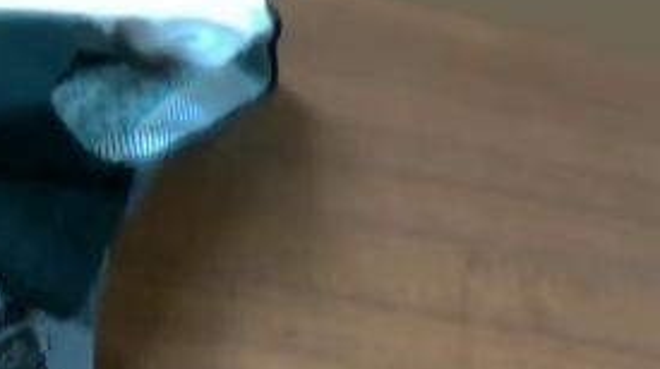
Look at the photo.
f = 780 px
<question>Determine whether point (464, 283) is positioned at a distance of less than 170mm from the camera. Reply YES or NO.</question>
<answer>NO</answer>
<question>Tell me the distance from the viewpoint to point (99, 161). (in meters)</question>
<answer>0.244m</answer>
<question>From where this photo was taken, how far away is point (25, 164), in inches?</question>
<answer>9.2in</answer>
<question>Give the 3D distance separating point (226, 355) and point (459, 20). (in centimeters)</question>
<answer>37.8cm</answer>
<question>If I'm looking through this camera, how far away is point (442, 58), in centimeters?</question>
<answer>54.9cm</answer>
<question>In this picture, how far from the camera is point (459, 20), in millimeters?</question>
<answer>604mm</answer>
